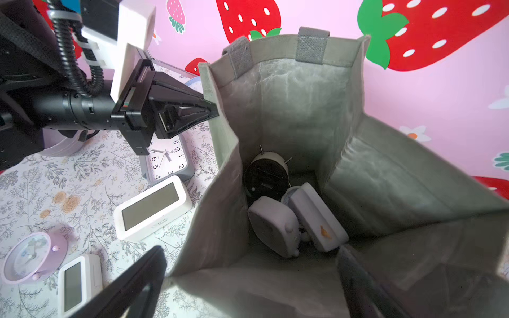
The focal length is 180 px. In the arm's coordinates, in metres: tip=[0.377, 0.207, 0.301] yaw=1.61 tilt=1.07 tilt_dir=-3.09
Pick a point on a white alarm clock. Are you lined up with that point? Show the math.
White alarm clock: pixel (163, 202)
Where the gripper would land if lowered straight down: (256, 280)
Offset right in the picture ≈ -0.189 m
Offset up in the picture ≈ 0.122 m
Picture right, in the arm's axes = (cos(yaw), sin(yaw)) = (cos(1.61), sin(1.61)) = (-0.039, 0.999)
Picture up, in the arm's axes = (-sin(yaw), cos(yaw)) = (-0.999, -0.039)
Move = offset right × picture right + offset up × picture up = -0.189 × (-0.039, 0.999) + 0.122 × (-0.999, -0.039) = (-0.115, -0.194) m
New position = tip + move = (0.377, 0.207) + (-0.115, -0.194) = (0.262, 0.013) m
Distance to move = √((-0.115)² + (-0.194)²) = 0.226 m
Lined up (within 0.02 m)? 0.226 ≥ 0.02, so no
